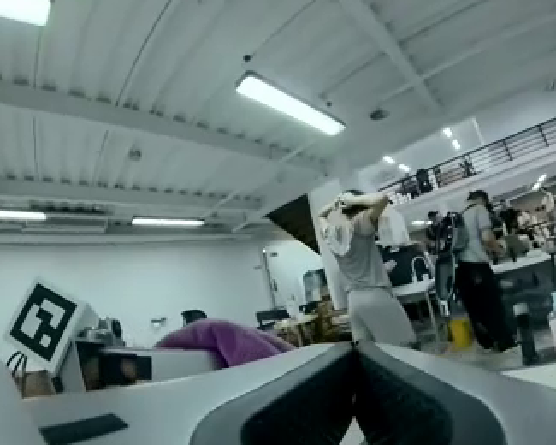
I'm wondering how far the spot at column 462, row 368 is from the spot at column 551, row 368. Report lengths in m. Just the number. 0.79
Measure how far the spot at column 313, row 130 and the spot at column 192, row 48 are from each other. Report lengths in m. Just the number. 1.71
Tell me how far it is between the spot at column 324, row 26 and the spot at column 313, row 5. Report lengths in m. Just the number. 0.20
